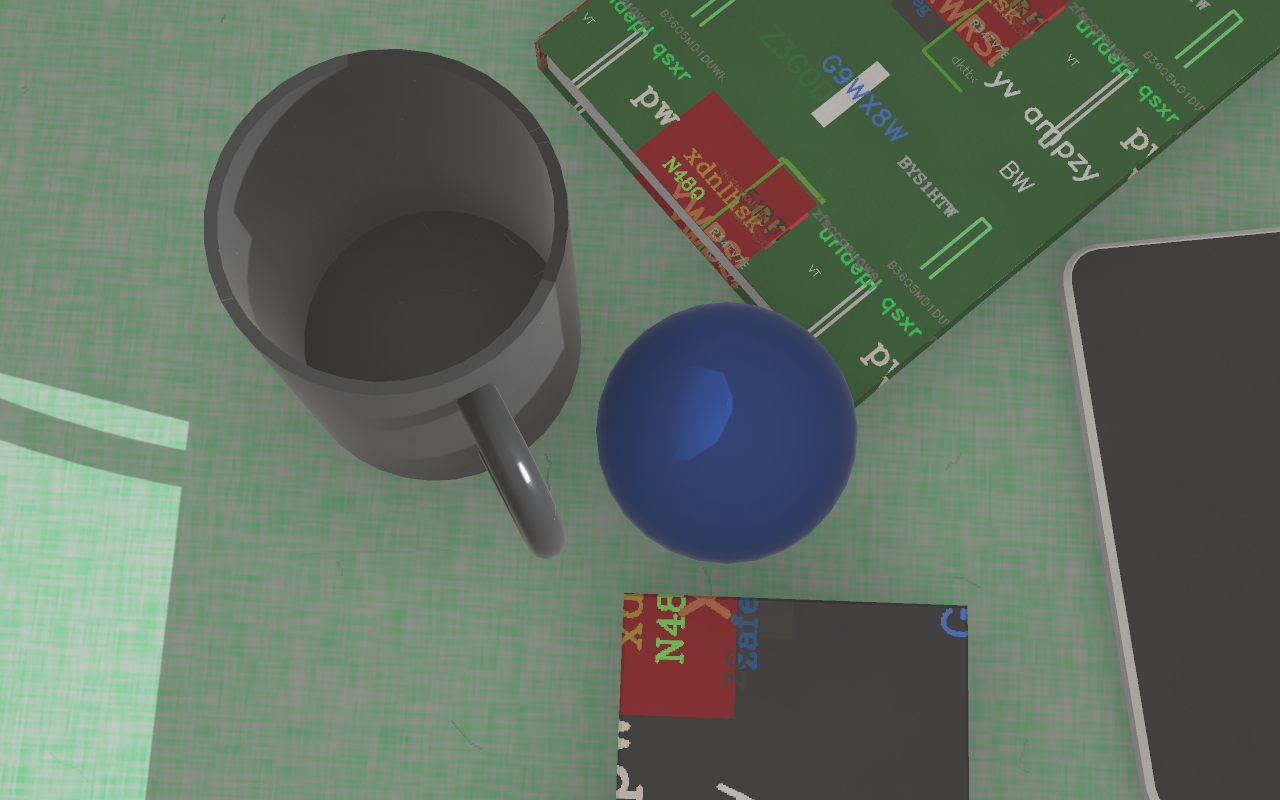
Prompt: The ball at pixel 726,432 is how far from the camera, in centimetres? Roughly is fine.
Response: 39

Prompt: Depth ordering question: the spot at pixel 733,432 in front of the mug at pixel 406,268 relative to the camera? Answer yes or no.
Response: yes

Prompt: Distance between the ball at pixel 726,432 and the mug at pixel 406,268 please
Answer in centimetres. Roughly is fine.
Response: 12

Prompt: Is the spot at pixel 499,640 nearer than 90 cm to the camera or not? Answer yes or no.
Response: yes

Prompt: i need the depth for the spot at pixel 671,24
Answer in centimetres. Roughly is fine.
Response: 47

